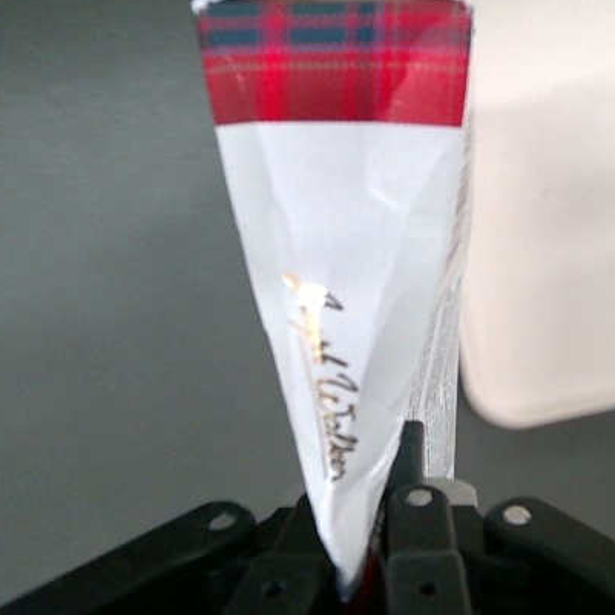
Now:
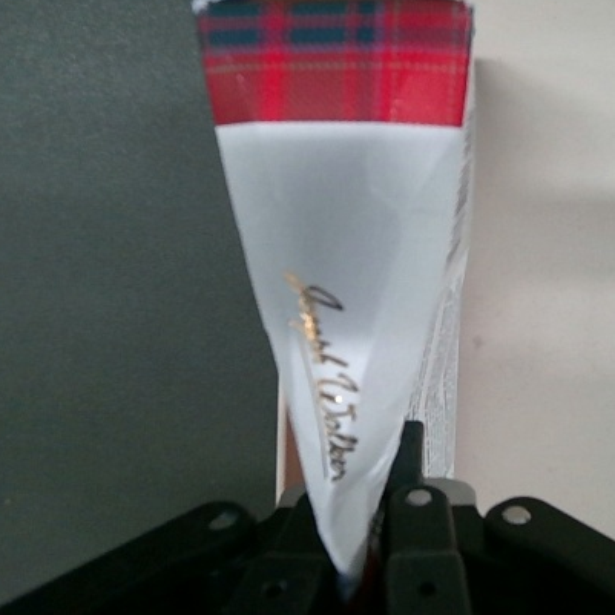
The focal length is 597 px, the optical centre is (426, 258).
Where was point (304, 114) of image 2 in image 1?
moved
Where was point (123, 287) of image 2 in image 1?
hidden
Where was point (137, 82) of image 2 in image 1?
hidden
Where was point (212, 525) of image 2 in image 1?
on the gripper
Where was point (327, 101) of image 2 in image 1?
moved
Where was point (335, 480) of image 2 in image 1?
moved
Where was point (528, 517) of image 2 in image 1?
on the gripper
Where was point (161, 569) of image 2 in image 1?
on the gripper
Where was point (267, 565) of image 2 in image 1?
on the gripper
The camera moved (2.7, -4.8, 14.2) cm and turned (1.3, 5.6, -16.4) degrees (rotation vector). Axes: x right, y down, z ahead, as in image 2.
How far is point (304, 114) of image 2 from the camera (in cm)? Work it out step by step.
In image 1: it moved, so can't triangulate
Depth ≈ 9.9 cm
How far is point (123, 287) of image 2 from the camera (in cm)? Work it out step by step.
In image 1: hidden, so can't triangulate
Depth ≈ 20.2 cm
